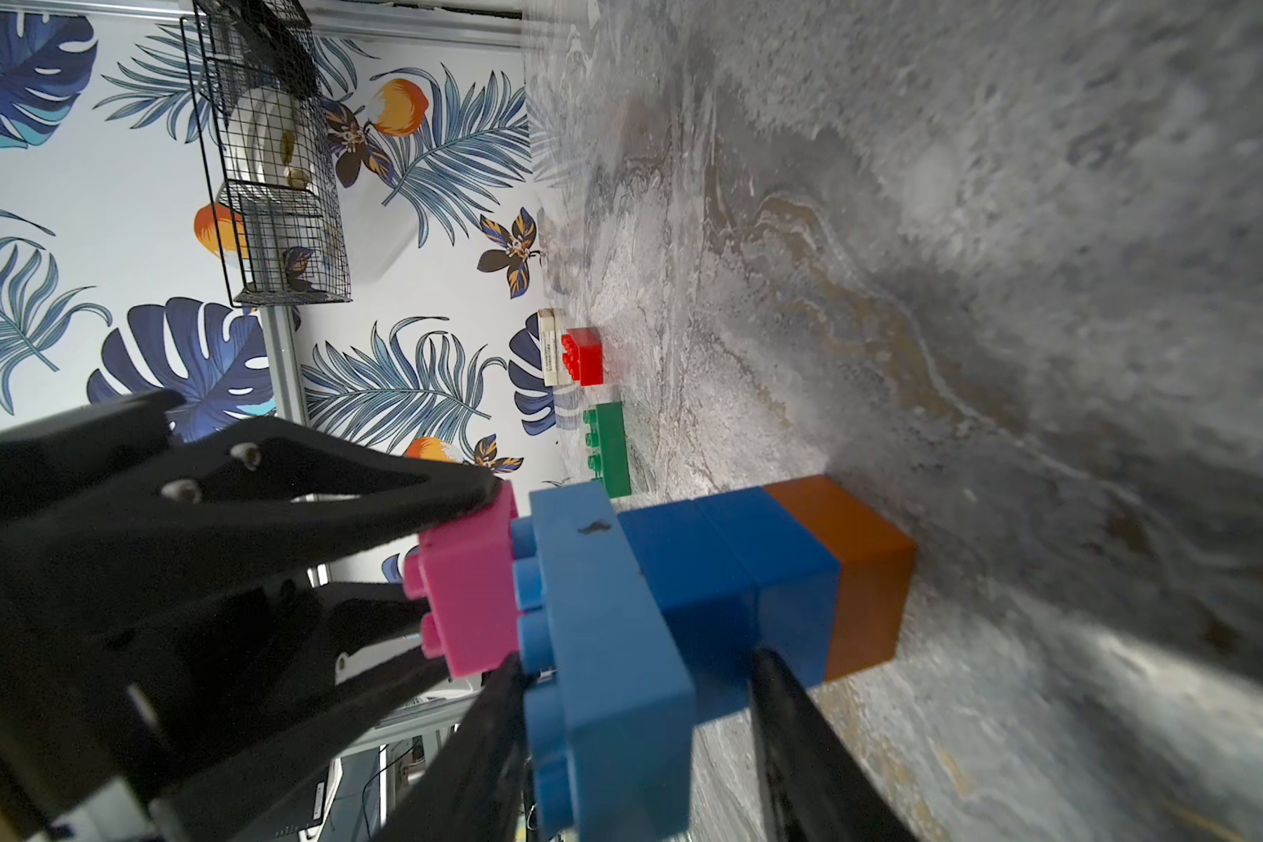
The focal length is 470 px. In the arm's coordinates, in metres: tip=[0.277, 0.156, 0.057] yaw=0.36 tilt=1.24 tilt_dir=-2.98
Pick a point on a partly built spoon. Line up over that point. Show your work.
Partly built spoon: at (728, 582)
Going straight down, the gripper lands at: (877, 616)
Offset right in the image ≈ 0.005 m (measured in the arm's xy plane; from this camera angle, the point appears left of the landing spot)
Offset up in the image ≈ 0.022 m
Image right, in the arm's axes = (cos(yaw), sin(yaw)) = (cos(0.36), sin(0.36)) = (0.936, 0.352)
Image up, in the arm's axes = (-sin(yaw), cos(yaw)) = (-0.352, 0.936)
Move = offset right * image right + offset up * image up = 0.005 * (0.936, 0.352) + 0.022 * (-0.352, 0.936) = (-0.003, 0.022) m
Goal = tip + move = (0.277, 0.156) + (-0.003, 0.022) = (0.274, 0.178) m
Distance to move = sqrt((-0.003)^2 + 0.022^2) = 0.022 m
Already lined up (within 0.02 m)? 0.022 >= 0.02, so no
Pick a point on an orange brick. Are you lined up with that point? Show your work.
Orange brick: at (864, 577)
Going straight down, the gripper lands at: (877, 616)
Offset right in the image ≈ 0.008 m (measured in the arm's xy plane; from this camera angle, the point appears left of the landing spot)
Offset up in the image ≈ 0.019 m
Image right, in the arm's axes = (cos(yaw), sin(yaw)) = (cos(0.36), sin(0.36)) = (0.936, 0.352)
Image up, in the arm's axes = (-sin(yaw), cos(yaw)) = (-0.352, 0.936)
Move = offset right * image right + offset up * image up = 0.008 * (0.936, 0.352) + 0.019 * (-0.352, 0.936) = (0.001, 0.021) m
Goal = tip + move = (0.277, 0.156) + (0.001, 0.021) = (0.278, 0.177) m
Distance to move = sqrt(0.001^2 + 0.021^2) = 0.021 m
Lined up (within 0.02 m)? 0.021 >= 0.02, so no
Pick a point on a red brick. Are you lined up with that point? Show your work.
Red brick: at (584, 357)
Going straight down, the gripper lands at: (877, 616)
Offset right in the image ≈ -0.287 m
Offset up in the image ≈ 0.012 m
Image right, in the arm's axes = (cos(yaw), sin(yaw)) = (cos(0.36), sin(0.36)) = (0.936, 0.352)
Image up, in the arm's axes = (-sin(yaw), cos(yaw)) = (-0.352, 0.936)
Move = offset right * image right + offset up * image up = -0.287 * (0.936, 0.352) + 0.012 * (-0.352, 0.936) = (-0.273, -0.090) m
Goal = tip + move = (0.277, 0.156) + (-0.273, -0.090) = (0.004, 0.066) m
Distance to move = sqrt((-0.273)^2 + (-0.090)^2) = 0.287 m
Lined up (within 0.02 m)? 0.287 >= 0.02, so no
